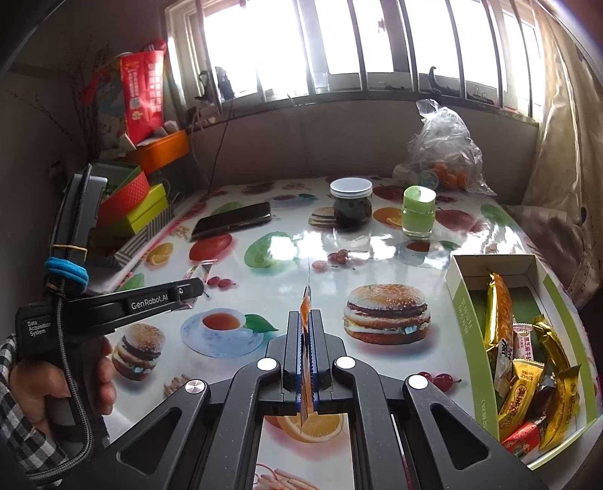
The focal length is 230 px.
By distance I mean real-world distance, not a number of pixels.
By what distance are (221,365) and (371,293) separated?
181 millimetres

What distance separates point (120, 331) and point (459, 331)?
43.6 centimetres

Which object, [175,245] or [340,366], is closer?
[340,366]

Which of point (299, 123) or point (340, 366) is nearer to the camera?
point (340, 366)

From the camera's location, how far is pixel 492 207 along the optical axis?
35.4 cm

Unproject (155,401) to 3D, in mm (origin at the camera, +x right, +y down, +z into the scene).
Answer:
(-153, 153, 172)

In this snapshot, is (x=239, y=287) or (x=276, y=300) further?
(x=239, y=287)

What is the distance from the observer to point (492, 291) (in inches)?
7.27

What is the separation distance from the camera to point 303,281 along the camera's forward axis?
286 millimetres

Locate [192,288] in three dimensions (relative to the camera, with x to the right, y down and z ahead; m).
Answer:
(-0.099, 0.030, 0.195)

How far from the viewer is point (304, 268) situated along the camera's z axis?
0.305 m

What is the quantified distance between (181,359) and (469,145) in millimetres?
590

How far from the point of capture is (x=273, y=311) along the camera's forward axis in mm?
256

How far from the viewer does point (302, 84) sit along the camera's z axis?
498 mm

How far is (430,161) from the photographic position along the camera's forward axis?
0.411 metres

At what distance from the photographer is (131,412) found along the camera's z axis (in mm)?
158

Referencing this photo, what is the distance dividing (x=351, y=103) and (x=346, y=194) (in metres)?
0.334
